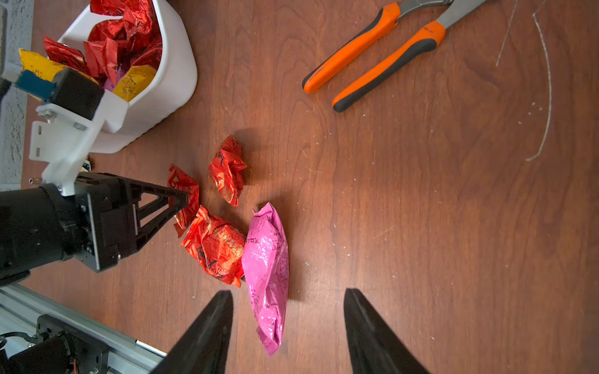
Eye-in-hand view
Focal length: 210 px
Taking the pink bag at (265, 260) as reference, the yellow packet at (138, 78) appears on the left side in the photo.
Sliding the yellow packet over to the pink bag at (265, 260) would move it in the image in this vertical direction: down.
